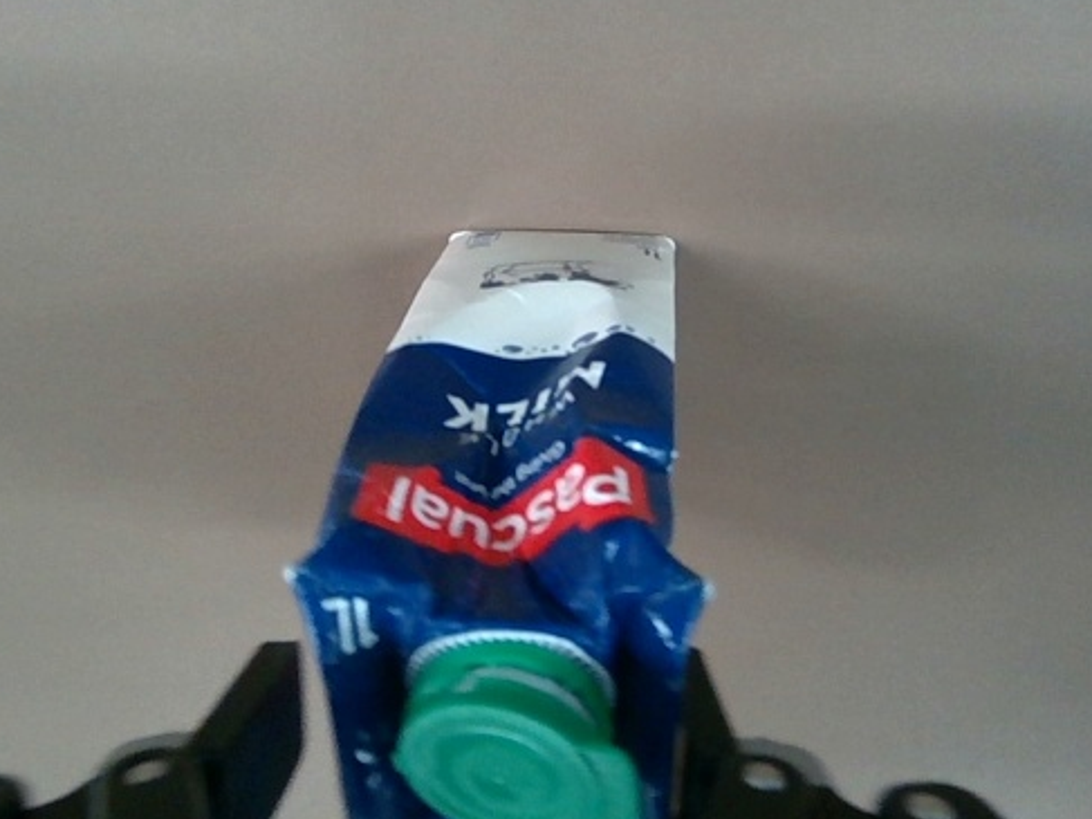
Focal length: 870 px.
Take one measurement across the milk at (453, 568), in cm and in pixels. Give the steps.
Actual size ~ 5.6 cm
Edges: (294, 568), (687, 568)
Size in pixels = 687 - 294 = 393 px
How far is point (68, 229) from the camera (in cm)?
30.0
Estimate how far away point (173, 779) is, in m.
0.112
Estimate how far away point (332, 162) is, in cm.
28.3
